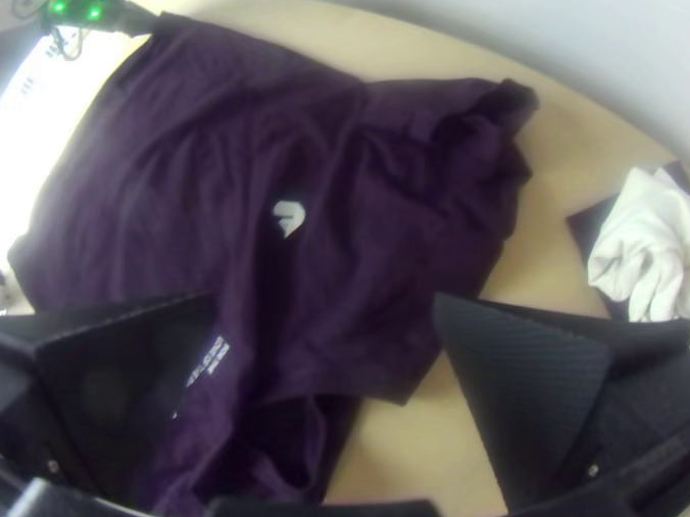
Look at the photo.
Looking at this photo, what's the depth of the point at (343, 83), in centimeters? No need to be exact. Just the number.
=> 35
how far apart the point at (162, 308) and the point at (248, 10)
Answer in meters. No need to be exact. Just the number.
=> 0.51
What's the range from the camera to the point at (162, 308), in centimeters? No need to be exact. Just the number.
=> 7
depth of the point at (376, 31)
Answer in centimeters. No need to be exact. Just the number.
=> 36
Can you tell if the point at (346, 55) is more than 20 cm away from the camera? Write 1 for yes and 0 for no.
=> 1
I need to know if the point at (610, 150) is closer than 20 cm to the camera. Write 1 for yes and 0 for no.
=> 0
